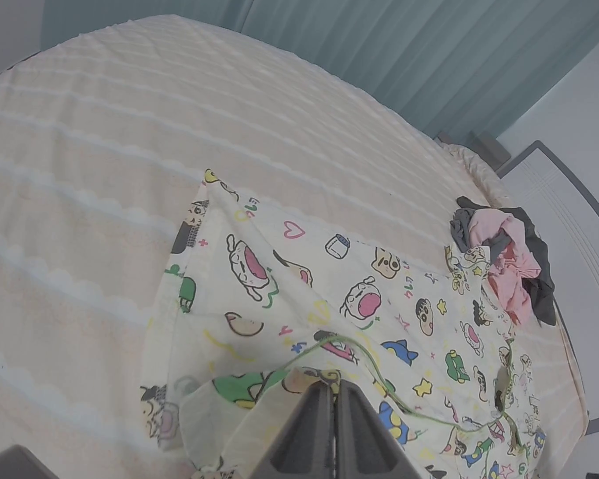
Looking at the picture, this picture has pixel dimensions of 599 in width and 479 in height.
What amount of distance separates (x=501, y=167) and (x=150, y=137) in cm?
171.6

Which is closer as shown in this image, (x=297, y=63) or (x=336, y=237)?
(x=336, y=237)

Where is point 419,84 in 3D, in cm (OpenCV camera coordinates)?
(65.6, -92.7, 108.5)

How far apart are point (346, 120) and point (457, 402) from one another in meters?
0.62

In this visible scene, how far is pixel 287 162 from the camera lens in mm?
321

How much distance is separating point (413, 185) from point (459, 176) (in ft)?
1.75

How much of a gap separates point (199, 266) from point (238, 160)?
0.519ft

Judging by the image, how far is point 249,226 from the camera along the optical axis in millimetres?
202

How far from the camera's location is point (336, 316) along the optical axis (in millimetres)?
179

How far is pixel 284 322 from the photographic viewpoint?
177mm

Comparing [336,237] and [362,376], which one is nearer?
[362,376]

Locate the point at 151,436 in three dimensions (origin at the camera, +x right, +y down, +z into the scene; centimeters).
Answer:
(-9.7, 11.6, 9.7)

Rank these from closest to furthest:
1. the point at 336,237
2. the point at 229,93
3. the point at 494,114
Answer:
the point at 336,237, the point at 229,93, the point at 494,114

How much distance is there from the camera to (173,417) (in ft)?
0.36

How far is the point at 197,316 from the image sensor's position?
0.507 feet

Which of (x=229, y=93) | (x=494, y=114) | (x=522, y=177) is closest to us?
(x=229, y=93)

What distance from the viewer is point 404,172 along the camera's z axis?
51.1cm

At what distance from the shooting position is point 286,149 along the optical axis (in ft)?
1.12

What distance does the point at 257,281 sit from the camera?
0.19 metres

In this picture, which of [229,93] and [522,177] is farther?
[522,177]

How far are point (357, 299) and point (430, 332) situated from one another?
0.12 metres

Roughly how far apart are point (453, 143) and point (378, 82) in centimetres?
63.6

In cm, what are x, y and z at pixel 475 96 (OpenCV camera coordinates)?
(107.5, -96.7, 108.5)
